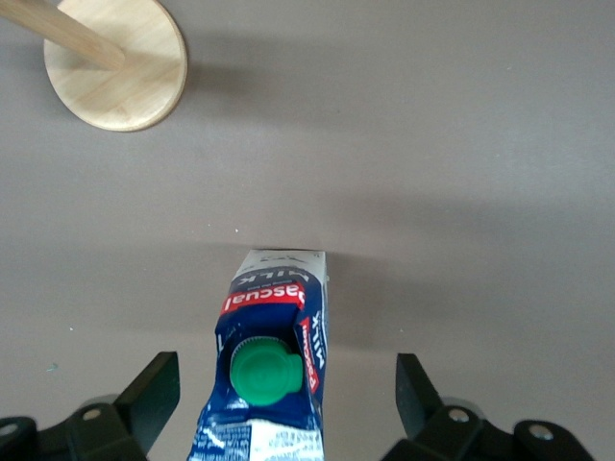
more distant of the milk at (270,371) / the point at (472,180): the point at (472,180)
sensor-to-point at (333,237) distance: 369 millimeters
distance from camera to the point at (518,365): 396 millimeters
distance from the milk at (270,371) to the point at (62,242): 303 millimeters
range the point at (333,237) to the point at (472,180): 145 millimeters
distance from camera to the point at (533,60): 338 millimeters
